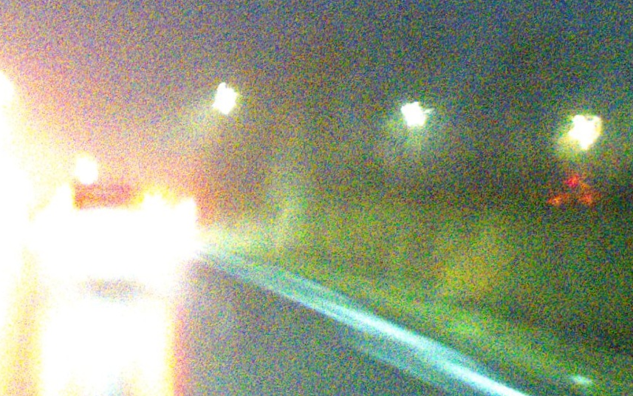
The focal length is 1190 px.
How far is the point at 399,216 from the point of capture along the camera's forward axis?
2522cm

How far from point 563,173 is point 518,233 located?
3.75 ft

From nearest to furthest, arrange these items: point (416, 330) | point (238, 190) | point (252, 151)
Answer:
point (416, 330) < point (238, 190) < point (252, 151)

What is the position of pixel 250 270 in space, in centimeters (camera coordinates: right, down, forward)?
(-110, 115, 1969)

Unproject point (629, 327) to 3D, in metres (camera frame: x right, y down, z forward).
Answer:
(3.95, 1.57, 15.69)

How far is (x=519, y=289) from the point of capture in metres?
19.2

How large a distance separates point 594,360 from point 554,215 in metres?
8.03

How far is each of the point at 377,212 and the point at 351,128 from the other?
4.92 m

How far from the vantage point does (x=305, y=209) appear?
103 ft

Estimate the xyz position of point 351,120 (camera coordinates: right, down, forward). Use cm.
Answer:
(89, -188, 3054)

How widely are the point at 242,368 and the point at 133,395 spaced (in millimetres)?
6163

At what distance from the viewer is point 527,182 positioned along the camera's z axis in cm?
2035

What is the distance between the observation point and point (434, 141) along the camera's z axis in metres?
23.0

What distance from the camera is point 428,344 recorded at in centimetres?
1127

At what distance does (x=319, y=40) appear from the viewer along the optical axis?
104ft

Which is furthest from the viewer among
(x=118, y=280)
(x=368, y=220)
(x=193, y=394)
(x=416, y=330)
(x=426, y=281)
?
(x=368, y=220)

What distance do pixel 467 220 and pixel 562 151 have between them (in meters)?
2.35

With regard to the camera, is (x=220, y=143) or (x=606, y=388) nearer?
(x=606, y=388)

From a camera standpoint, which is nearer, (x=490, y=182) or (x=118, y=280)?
(x=118, y=280)

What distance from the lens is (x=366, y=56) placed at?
3150 centimetres

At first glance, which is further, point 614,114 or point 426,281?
point 426,281

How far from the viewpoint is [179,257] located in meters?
15.6

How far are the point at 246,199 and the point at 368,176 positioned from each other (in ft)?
31.8
